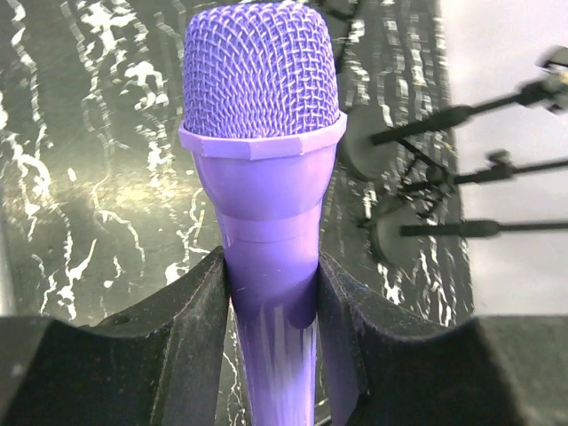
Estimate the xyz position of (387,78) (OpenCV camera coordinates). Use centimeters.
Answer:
(17.4, -21.8, 54.8)

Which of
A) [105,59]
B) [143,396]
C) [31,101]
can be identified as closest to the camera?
[143,396]

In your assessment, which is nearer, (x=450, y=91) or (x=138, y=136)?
(x=138, y=136)

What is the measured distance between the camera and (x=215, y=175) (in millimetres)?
99

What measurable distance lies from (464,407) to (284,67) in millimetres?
78

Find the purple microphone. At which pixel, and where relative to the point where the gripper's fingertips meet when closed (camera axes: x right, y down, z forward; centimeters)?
(266,177), offset (-0.1, -2.8, -5.4)

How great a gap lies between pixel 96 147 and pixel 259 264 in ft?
0.808

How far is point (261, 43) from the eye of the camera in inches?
3.33

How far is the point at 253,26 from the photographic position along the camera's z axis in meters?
0.084

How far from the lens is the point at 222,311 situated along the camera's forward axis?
106 mm

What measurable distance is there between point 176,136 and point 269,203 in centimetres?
26.6

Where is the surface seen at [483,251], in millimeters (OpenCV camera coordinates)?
(394, 68, 660)

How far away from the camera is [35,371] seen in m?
0.031

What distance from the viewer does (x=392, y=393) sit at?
58mm

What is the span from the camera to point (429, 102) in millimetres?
619

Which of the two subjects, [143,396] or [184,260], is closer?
[143,396]

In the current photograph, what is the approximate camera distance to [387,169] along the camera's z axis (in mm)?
528
